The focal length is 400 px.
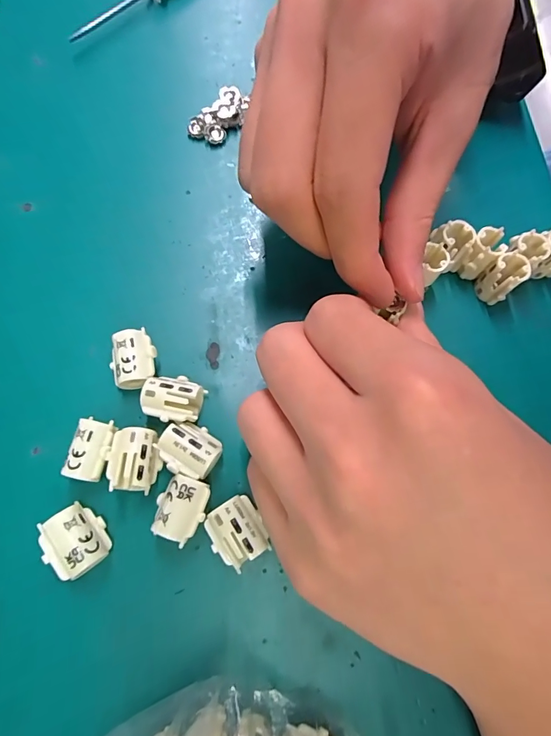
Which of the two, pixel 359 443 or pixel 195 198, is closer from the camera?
pixel 359 443

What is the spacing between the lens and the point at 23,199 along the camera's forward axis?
191 mm

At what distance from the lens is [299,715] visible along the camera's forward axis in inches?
5.21

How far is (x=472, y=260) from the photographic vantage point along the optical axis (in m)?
0.177

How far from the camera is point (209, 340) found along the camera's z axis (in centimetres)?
17.6

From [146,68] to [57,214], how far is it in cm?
10.8

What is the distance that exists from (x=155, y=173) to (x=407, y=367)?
0.578ft

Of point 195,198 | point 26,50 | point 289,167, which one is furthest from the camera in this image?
point 26,50

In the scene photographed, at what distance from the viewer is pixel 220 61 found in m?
0.228

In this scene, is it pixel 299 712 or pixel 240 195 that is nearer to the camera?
pixel 299 712

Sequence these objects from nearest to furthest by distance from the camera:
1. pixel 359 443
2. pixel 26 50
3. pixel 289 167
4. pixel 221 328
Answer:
pixel 359 443, pixel 289 167, pixel 221 328, pixel 26 50

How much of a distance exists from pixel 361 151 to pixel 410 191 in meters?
0.036

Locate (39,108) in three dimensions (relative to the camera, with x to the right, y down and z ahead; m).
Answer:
(-0.124, -0.137, 0.209)

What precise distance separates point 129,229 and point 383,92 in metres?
0.132

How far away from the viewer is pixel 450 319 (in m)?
0.189

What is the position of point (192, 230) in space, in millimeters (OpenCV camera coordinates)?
(-40, -67, 193)

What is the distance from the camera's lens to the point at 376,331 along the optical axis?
0.112 metres

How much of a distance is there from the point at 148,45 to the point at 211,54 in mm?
37

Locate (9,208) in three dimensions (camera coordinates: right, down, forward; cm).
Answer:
(-12.8, -7.6, 18.9)

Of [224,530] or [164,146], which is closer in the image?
[224,530]

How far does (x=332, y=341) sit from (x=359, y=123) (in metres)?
0.062

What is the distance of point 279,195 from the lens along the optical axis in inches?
4.95

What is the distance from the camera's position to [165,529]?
138 mm
